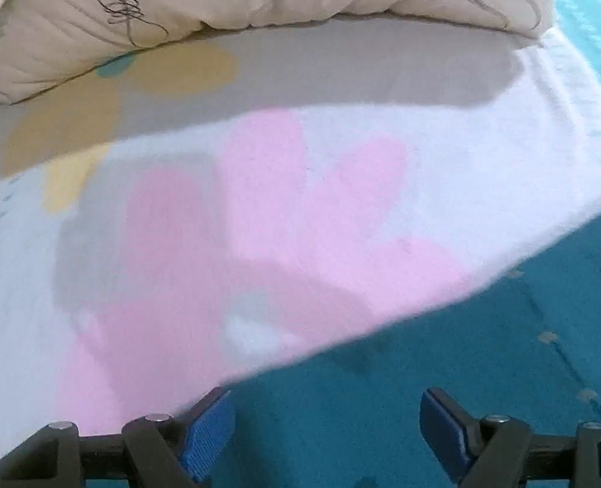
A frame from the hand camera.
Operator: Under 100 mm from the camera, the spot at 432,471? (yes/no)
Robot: No
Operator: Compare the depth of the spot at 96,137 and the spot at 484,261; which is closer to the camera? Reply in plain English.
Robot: Going with the spot at 484,261.
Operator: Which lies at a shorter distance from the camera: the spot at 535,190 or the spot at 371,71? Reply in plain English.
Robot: The spot at 535,190 is nearer.
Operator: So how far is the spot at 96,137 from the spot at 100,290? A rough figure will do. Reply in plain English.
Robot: Just about 171 mm.
